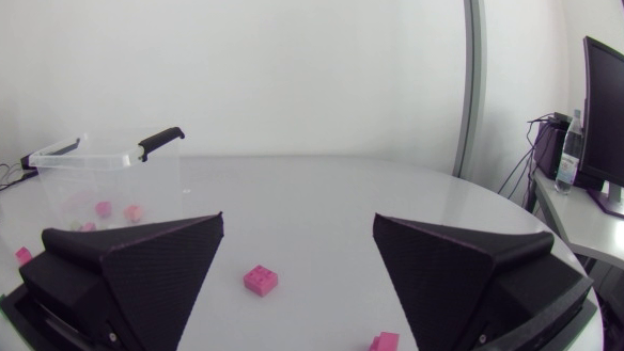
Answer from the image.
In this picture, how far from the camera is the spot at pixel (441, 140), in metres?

Looks like 0.867 m.

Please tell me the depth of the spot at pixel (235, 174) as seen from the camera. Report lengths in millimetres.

The depth is 638 mm.

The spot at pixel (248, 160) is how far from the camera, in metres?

The depth is 0.742 m.

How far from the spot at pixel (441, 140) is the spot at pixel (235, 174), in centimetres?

About 77.3 cm, straight-line.

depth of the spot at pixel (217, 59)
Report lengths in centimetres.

Looks like 66.2 cm.

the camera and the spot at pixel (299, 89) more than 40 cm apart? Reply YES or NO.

YES

